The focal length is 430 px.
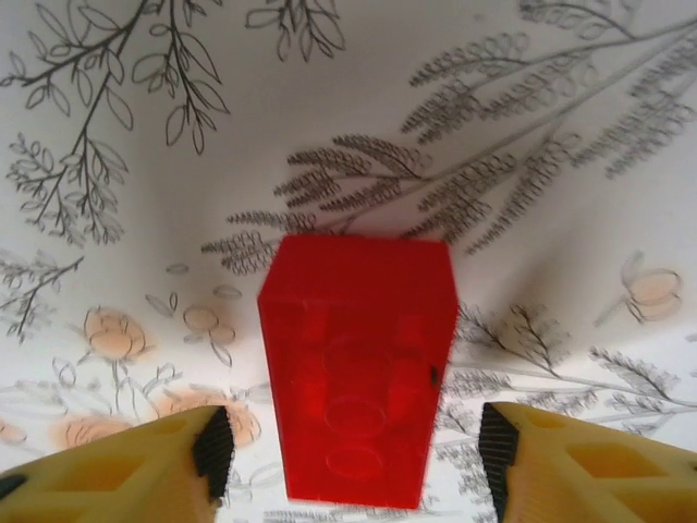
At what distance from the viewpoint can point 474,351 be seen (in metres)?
0.101

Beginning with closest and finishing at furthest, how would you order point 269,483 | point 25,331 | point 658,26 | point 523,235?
point 658,26 < point 523,235 < point 25,331 < point 269,483

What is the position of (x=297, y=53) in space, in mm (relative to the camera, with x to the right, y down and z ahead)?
(-9, -33, 68)

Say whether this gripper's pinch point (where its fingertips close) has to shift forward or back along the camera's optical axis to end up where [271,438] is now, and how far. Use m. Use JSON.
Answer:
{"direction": "forward", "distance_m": 0.036}

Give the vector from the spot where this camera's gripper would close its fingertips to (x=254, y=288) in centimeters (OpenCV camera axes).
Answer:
(-2.3, -3.0, 0.3)

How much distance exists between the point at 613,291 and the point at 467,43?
59 millimetres

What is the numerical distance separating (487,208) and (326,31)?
0.137 ft

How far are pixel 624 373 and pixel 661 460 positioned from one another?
41 millimetres

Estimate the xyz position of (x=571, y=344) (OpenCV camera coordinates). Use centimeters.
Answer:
(5.1, 1.9, 9.8)

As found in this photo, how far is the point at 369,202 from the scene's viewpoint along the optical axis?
0.082m

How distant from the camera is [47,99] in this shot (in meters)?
0.076

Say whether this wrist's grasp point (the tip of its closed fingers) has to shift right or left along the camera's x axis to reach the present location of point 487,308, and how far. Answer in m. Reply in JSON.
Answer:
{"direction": "right", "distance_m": 0.029}

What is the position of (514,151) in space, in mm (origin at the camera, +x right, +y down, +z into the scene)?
(28, -19, 74)

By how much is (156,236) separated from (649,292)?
10.4 centimetres

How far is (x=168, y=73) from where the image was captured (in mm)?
71

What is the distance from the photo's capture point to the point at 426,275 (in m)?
0.071

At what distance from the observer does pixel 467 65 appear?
6.7cm

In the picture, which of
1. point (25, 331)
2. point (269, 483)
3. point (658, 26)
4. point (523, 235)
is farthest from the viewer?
point (269, 483)

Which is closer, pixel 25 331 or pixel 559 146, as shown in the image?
pixel 559 146

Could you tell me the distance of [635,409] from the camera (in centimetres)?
10.8

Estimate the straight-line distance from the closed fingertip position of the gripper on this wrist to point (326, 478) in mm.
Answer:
16

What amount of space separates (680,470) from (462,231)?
1.97 inches

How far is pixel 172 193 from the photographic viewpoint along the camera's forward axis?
0.276 feet

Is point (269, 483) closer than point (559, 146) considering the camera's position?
No

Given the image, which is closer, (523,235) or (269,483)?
(523,235)

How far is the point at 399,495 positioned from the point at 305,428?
1.16 inches

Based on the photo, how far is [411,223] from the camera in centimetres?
8.3
